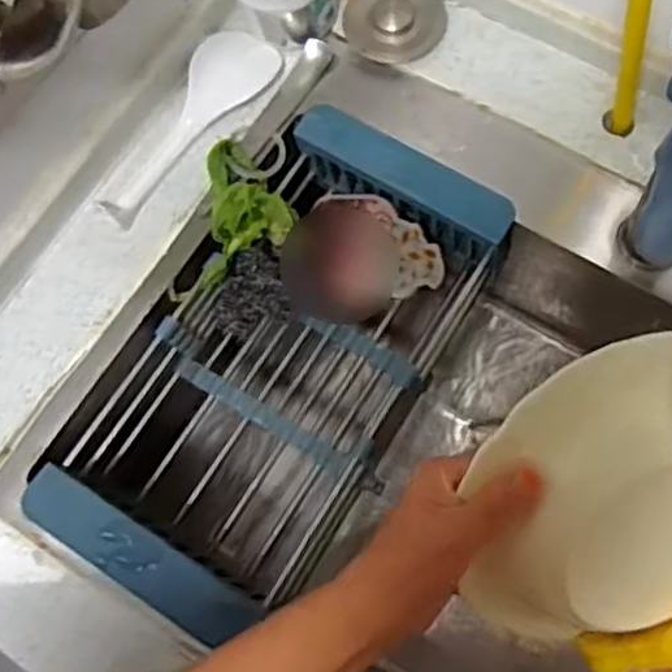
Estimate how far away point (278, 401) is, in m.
0.56
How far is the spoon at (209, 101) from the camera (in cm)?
65.1
